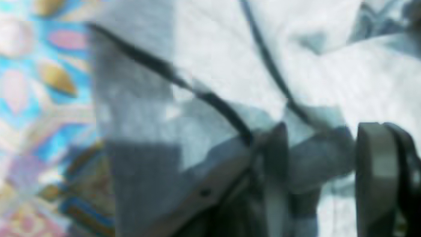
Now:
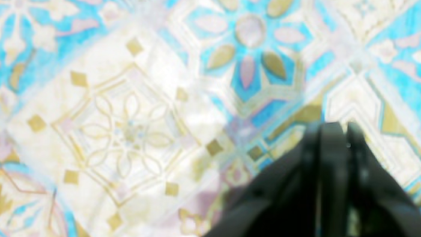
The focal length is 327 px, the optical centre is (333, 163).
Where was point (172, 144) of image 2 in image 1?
out of view
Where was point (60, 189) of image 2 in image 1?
out of view
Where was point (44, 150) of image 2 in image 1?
out of view
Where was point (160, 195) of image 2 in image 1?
out of view
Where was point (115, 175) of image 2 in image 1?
out of view
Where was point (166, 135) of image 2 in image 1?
out of view
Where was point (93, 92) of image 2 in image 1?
out of view
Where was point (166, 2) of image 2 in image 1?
out of view
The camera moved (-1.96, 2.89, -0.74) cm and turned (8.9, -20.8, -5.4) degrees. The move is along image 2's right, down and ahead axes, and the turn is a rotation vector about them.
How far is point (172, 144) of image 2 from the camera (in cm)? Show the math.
Same point in image 1: out of view, so can't triangulate
Depth by eye ~ 18.0 cm
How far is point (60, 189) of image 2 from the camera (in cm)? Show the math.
Same point in image 1: out of view, so can't triangulate
Depth by eye ~ 17.7 cm
